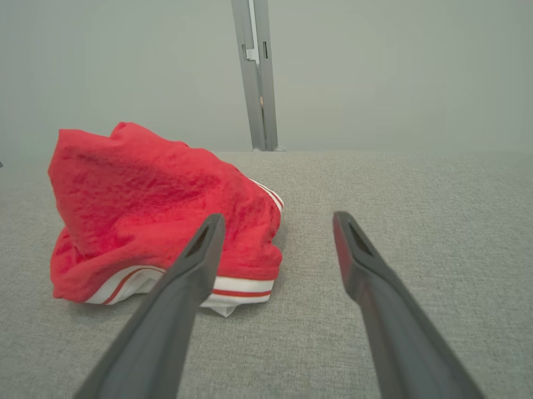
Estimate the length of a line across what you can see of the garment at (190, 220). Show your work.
Actual size ~ 17.2 cm
Edge pixels: (57, 208), (277, 228)
Size in the image = sqrt((277 - 57)**2 + (228 - 208)**2) = 221 px
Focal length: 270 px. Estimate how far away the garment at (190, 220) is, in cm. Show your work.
Distance from the camera = focal length * actual size / size in the image = 270 * 17.2 / 221 = 21.0 cm
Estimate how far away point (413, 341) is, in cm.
6.1
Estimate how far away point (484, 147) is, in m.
0.661
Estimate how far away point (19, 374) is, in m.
0.181
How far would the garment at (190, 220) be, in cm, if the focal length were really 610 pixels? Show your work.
Distance from the camera = focal length * actual size / size in the image = 610 * 17.2 / 221 = 47.5 cm
